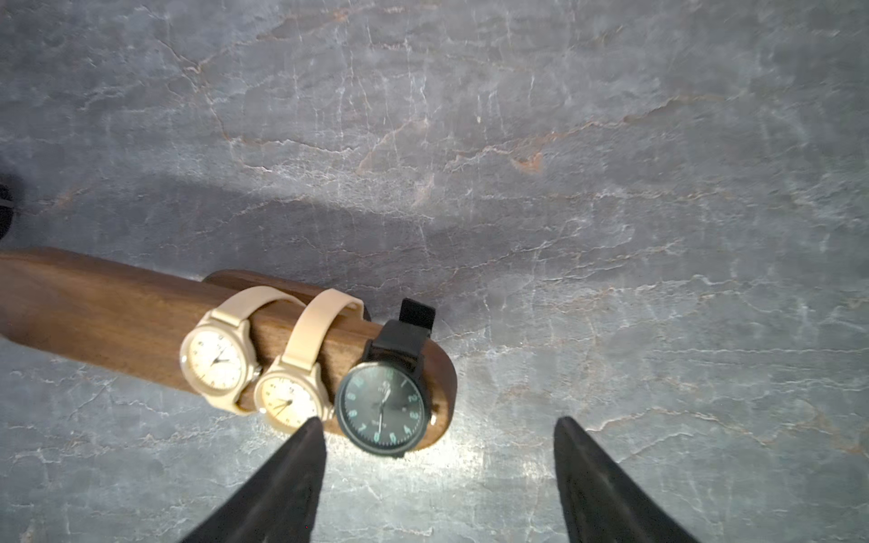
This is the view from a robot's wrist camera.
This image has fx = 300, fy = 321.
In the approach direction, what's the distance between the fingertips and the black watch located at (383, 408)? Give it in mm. About 26 mm, forward only.
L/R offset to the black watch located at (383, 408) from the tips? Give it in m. From here, 0.023 m to the left.
